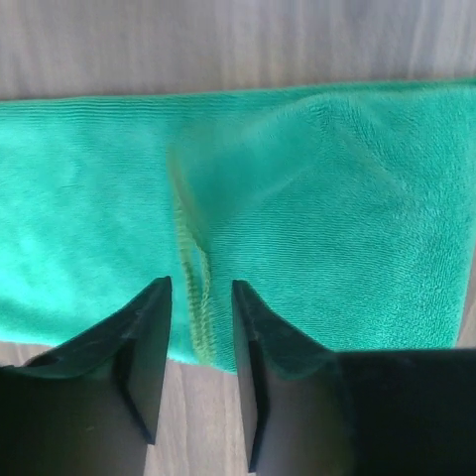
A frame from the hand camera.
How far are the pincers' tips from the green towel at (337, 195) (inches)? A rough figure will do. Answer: 3 inches
